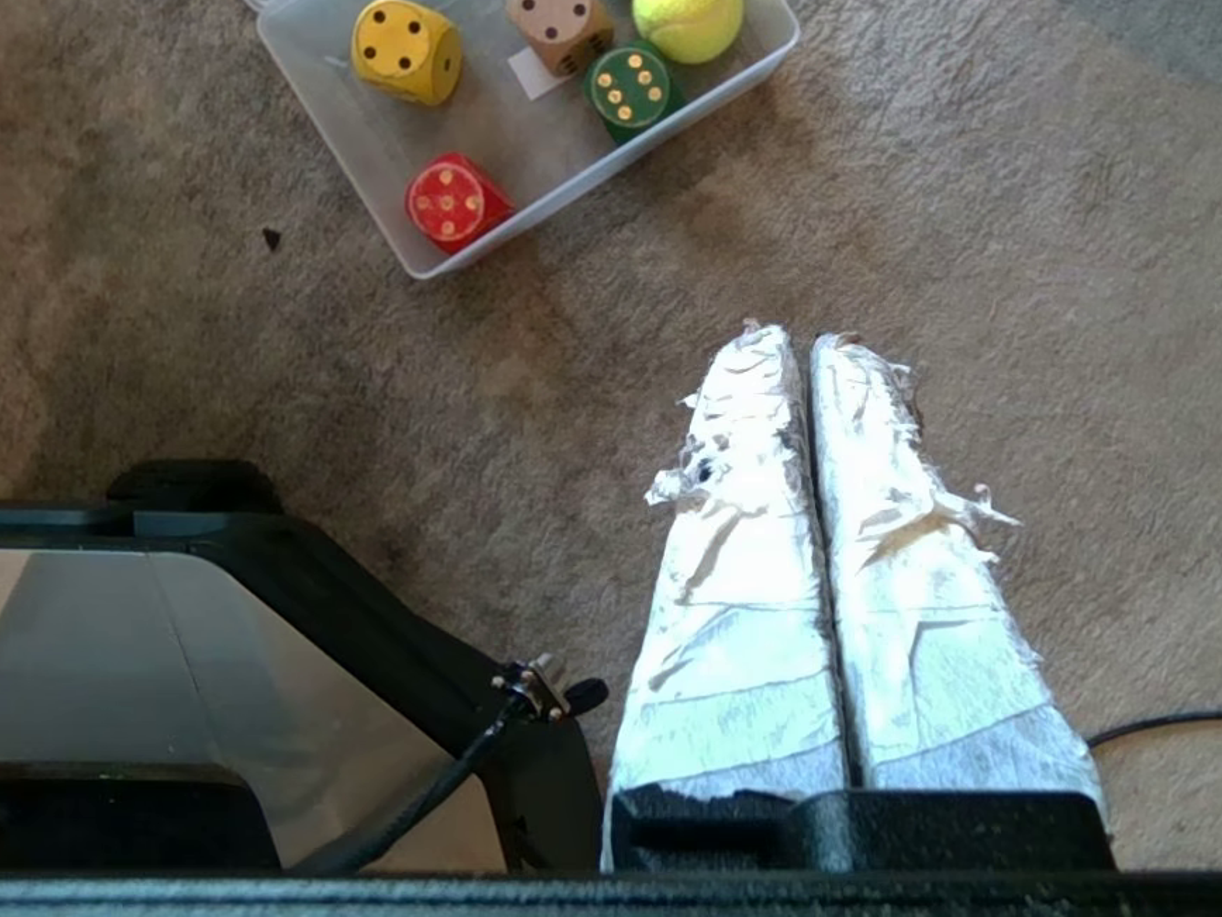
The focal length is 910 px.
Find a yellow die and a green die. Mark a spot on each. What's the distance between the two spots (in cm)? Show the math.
Yellow die: pixel (403, 41), depth ≈ 53.8 cm
Green die: pixel (635, 95), depth ≈ 54.2 cm
Offset across the image ≈ 14.2 cm
Depth offset = 54.2 - 53.8 = 0.4 cm
Distance = sqrt(offset across the image^2 + depth offset^2) = sqrt(14.2^2 + 0.4^2) = 14.2 cm
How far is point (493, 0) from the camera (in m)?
0.584
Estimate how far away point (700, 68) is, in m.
0.569
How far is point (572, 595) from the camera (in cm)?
62.4
